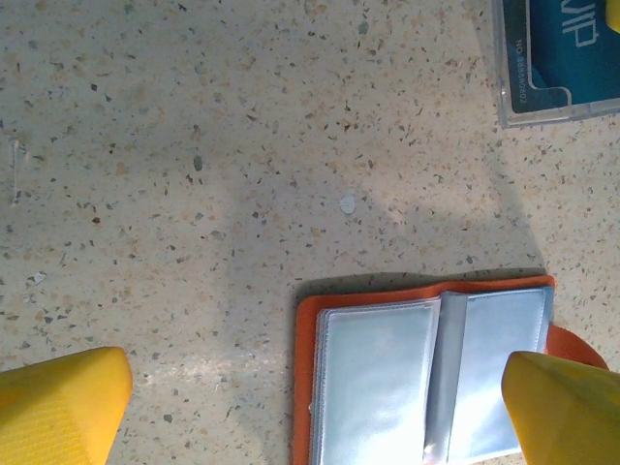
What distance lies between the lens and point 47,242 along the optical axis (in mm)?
131

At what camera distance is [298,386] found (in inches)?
6.58

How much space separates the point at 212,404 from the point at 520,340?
15.5 cm

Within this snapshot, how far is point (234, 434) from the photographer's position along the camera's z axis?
0.546 ft

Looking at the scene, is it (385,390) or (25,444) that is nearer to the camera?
(25,444)

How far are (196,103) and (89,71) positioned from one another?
35 mm

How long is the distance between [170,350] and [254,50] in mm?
121

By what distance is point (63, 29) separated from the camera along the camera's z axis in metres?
0.121

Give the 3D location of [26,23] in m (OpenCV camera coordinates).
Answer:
(-0.090, -0.066, 0.118)

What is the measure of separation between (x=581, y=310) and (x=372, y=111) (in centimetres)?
17.7

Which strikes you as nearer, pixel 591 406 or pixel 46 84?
pixel 591 406

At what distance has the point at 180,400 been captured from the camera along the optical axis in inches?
6.13

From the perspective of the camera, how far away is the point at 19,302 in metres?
0.131

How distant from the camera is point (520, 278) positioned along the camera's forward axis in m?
0.201

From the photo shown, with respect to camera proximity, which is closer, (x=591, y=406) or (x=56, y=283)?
(x=591, y=406)

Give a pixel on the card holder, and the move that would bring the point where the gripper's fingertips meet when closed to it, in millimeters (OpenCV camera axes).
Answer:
(426,378), offset (54, 35, 84)

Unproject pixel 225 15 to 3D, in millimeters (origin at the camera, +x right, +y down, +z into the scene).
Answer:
(-31, -78, 135)

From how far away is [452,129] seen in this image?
0.565 ft
